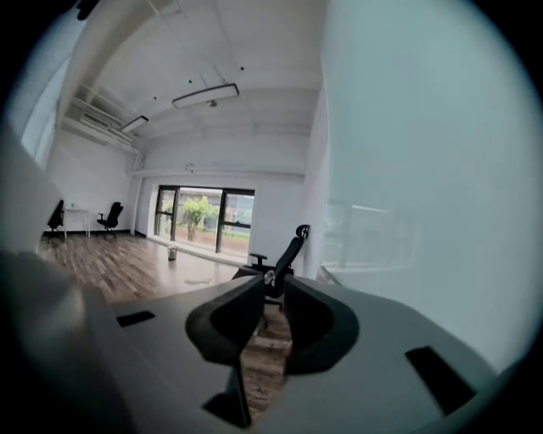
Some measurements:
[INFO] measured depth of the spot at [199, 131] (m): 2.873
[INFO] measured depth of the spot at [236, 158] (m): 2.761
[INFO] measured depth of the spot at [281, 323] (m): 1.052
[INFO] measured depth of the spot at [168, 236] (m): 3.320
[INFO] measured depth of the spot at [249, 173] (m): 2.733
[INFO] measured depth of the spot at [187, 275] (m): 1.886
